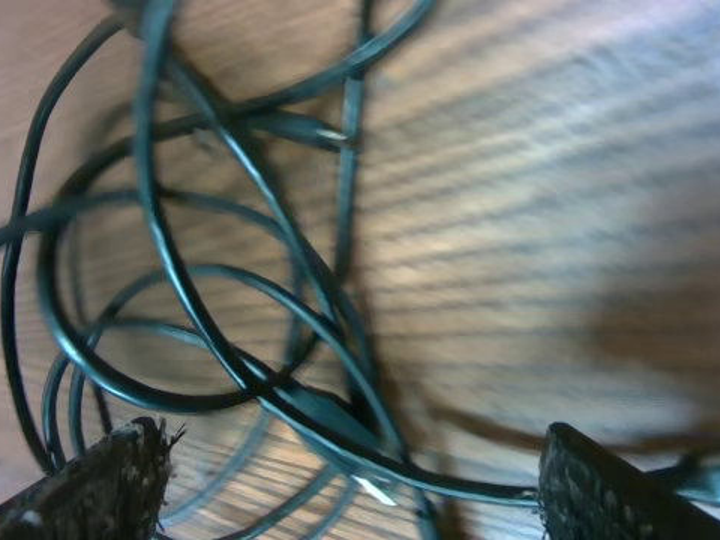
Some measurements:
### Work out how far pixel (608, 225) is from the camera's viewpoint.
about 0.112 meters

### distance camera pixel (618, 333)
about 0.114 meters

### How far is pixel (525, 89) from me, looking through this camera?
about 0.118 meters

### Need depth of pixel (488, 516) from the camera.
about 0.137 meters

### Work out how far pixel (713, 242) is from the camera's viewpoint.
about 0.102 meters

